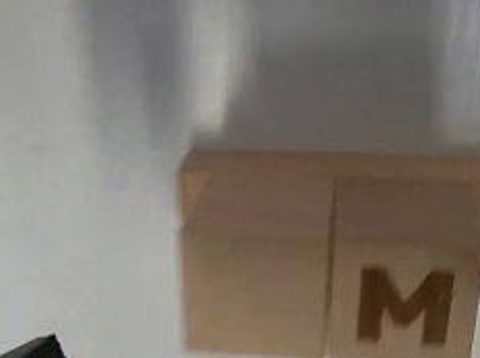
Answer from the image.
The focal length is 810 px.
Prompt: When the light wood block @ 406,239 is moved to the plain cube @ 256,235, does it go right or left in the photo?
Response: left

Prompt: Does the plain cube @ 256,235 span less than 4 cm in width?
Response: Yep.

